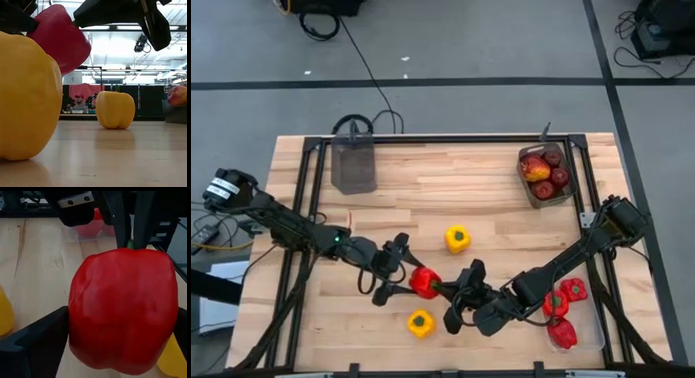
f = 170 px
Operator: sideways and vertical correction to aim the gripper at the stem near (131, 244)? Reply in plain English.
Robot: Move 8 millimeters to the right and 41 millimeters up to align with the stem near (131, 244).
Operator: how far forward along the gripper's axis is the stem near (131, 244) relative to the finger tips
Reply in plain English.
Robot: That'd be 37 millimeters.
